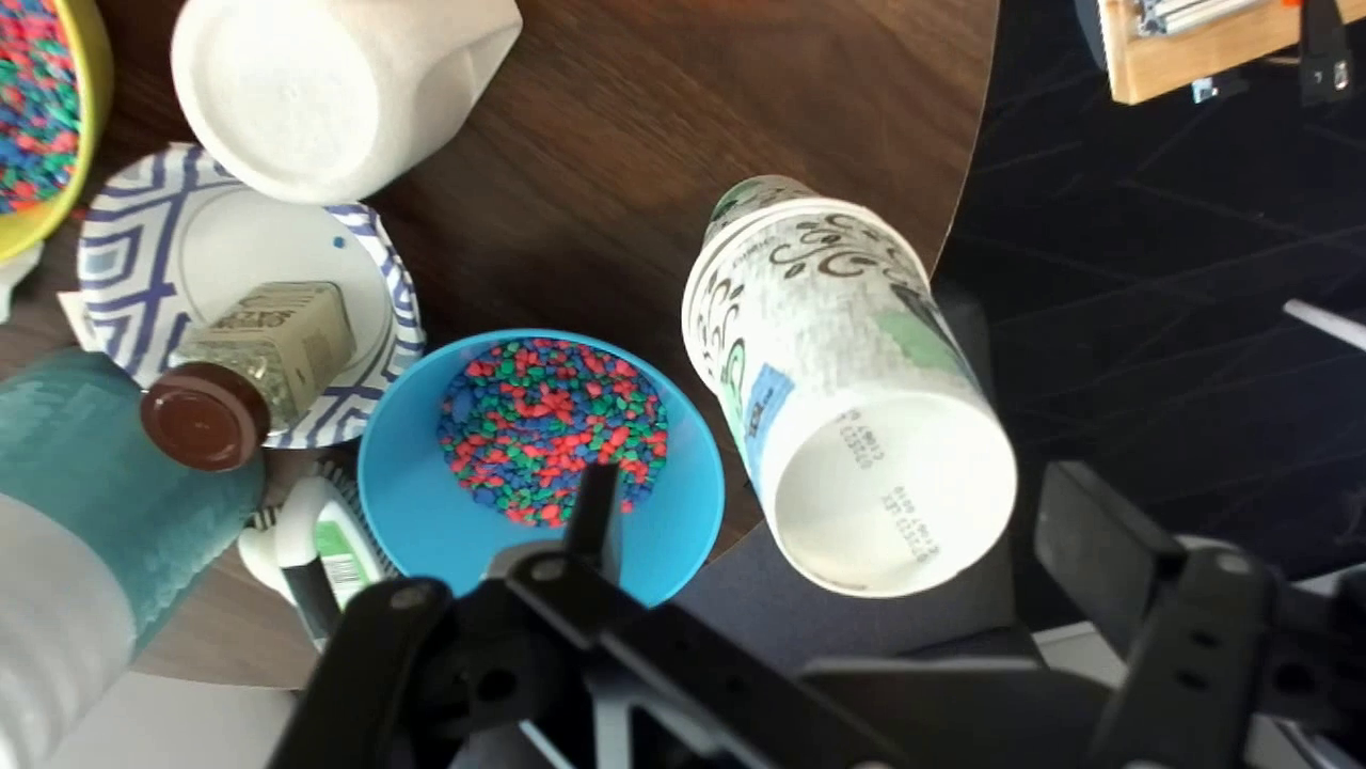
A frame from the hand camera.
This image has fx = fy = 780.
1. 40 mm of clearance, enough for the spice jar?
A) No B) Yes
A)
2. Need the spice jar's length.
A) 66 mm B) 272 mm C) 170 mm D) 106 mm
D)
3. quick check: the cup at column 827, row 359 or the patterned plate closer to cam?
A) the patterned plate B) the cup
B)
